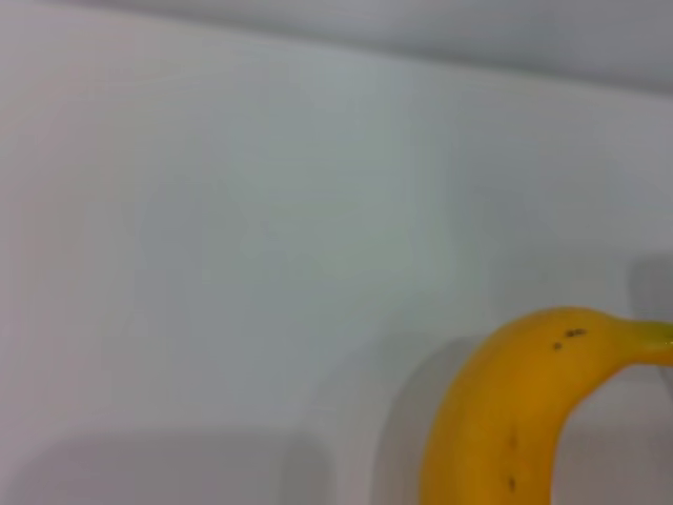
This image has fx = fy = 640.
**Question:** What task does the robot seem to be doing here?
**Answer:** It may be reaching for or moving near a banana on a pale surface, though no gripper contact is visible.

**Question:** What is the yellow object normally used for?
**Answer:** It is a fruit that people normally peel and eat.

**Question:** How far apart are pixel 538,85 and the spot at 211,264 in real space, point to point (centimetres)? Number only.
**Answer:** 24.6

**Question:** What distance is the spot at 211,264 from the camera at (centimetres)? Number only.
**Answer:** 26.3

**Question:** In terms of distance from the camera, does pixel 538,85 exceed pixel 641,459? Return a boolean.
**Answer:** True

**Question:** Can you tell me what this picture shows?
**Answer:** A yellow banana with a few dark spots lies on a plain pale surface with soft shadows around it, partly cut off at the lower right.

